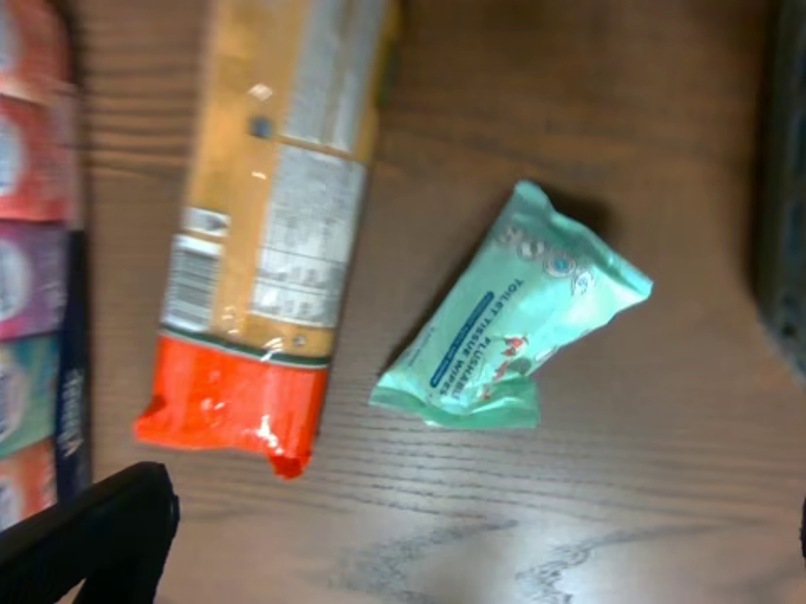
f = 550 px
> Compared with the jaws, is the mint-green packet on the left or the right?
Right.
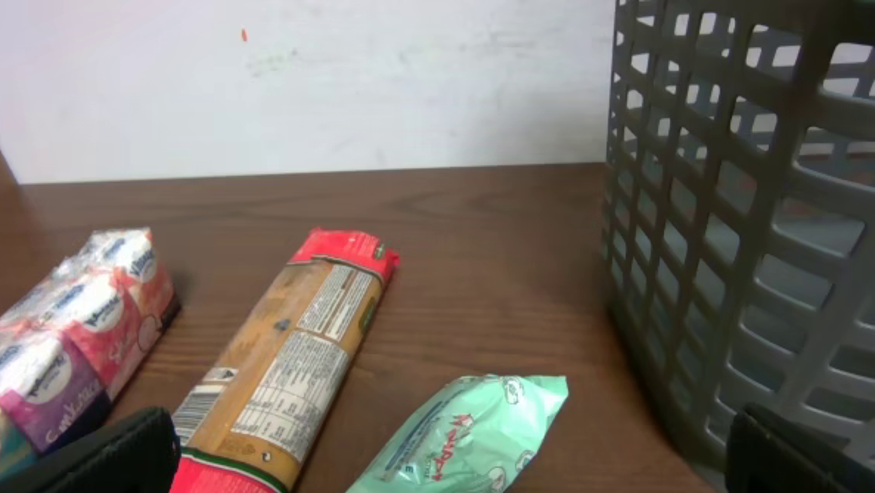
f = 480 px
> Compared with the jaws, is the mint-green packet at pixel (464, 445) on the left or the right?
Right.
